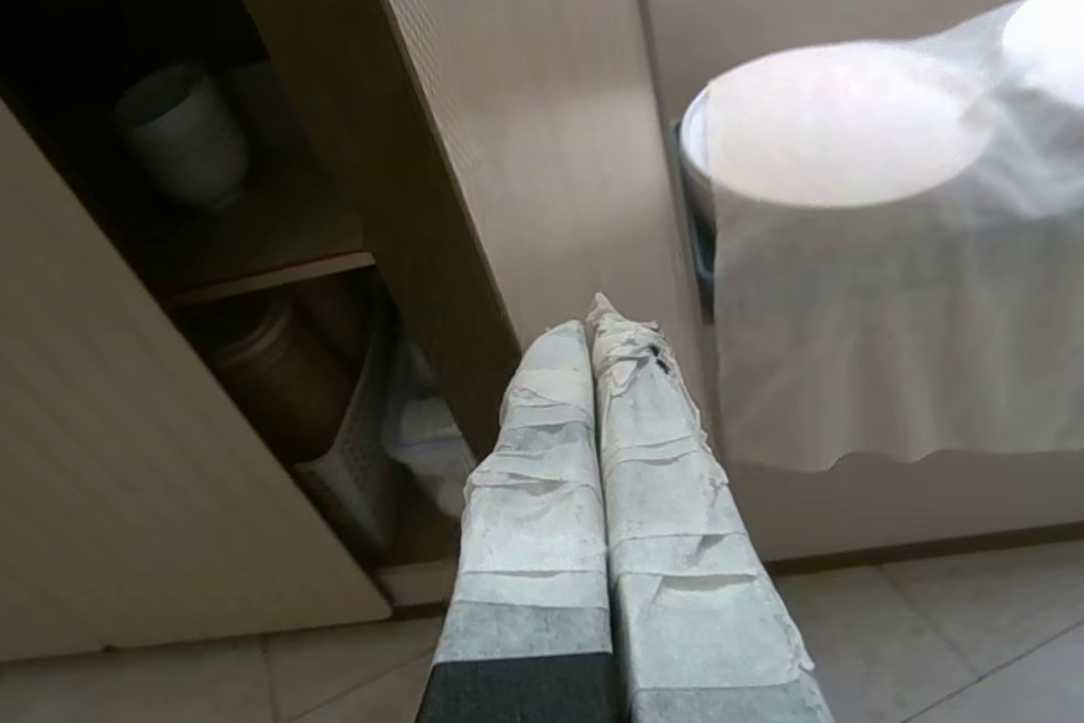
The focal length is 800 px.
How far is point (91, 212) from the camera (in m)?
0.60
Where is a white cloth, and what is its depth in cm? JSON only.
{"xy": [1016, 284], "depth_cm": 63.1}
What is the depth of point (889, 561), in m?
0.94
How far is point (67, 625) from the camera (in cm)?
105.3
